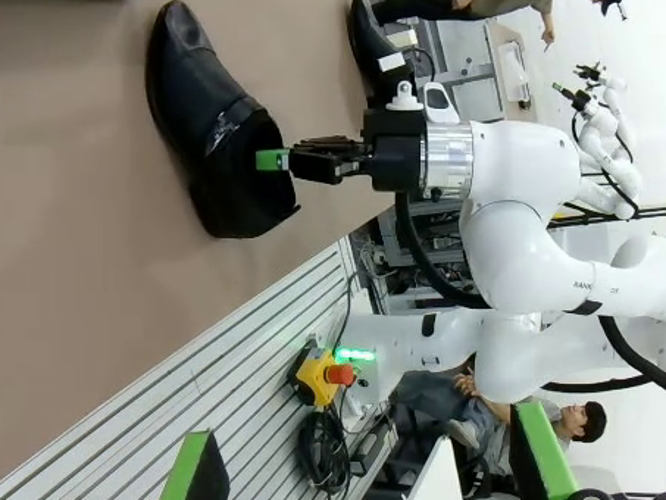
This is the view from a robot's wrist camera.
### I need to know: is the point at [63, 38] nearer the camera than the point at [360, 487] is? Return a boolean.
true

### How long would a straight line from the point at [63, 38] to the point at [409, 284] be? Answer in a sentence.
Measured in 3D, the distance from the point at [63, 38] to the point at [409, 284] is 2.751 m.

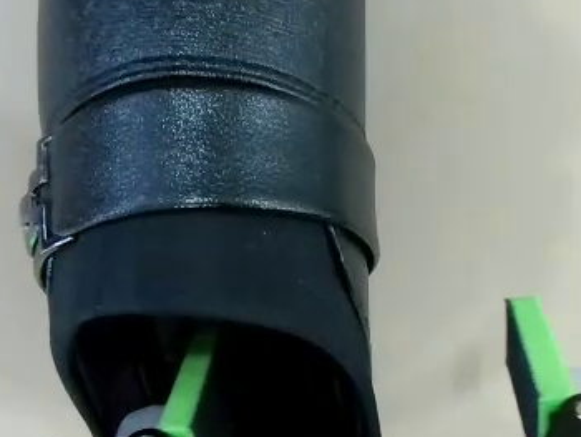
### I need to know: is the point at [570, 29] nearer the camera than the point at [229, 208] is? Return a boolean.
false

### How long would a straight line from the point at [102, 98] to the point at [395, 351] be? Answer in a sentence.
Measured in 3D, the distance from the point at [102, 98] to the point at [395, 351] is 0.154 m.

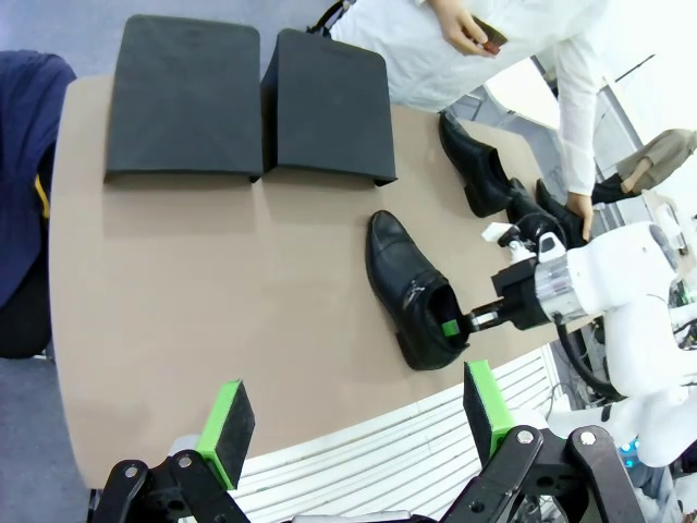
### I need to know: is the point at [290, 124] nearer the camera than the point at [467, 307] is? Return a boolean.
true

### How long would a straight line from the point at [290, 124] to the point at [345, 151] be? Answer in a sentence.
Measured in 3D, the distance from the point at [290, 124] to the point at [345, 151] is 0.099 m.

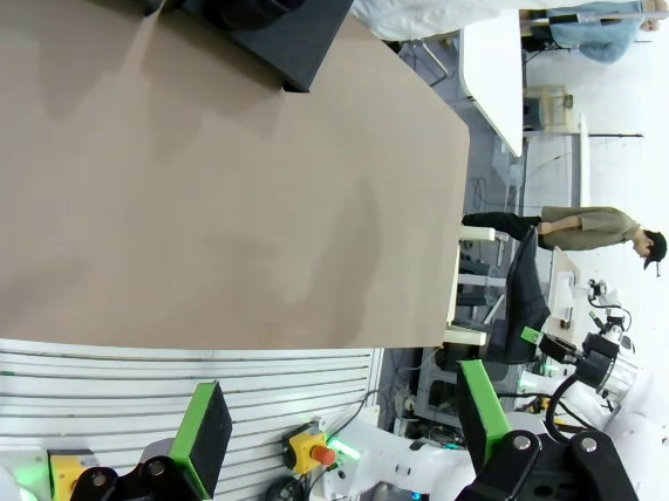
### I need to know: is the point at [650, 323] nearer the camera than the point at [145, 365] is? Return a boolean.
false

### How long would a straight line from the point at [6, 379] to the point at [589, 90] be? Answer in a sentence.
Measured in 3D, the distance from the point at [6, 379] to the point at [589, 90] is 4.375 m.

